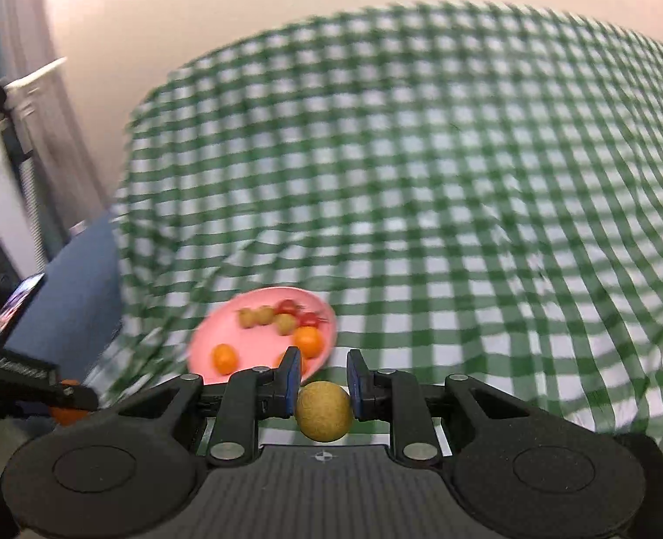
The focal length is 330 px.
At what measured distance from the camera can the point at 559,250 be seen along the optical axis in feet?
1.435

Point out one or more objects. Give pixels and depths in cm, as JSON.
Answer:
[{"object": "tan fruit", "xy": [324, 411], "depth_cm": 10.3}]

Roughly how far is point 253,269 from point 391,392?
0.508 m

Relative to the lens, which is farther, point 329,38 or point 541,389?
point 329,38

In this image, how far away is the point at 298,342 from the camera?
38.0cm

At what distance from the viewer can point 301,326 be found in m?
0.421

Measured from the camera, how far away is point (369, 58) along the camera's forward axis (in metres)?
0.586

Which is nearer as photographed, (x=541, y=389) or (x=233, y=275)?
(x=541, y=389)

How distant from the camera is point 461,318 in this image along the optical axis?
0.393 m

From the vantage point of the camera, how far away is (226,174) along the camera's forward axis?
0.660 meters

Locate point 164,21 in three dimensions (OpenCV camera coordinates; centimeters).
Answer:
(-47.4, -72.1, 64.4)

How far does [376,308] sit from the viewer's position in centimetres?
44.3

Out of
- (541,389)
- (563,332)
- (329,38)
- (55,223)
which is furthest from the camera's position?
(55,223)

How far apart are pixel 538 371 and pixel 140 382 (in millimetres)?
497

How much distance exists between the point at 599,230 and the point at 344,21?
0.652 metres

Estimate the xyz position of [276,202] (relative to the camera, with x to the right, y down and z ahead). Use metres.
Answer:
(-0.113, -0.138, 0.661)

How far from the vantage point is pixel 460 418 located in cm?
7.4

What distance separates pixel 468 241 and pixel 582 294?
0.696 feet
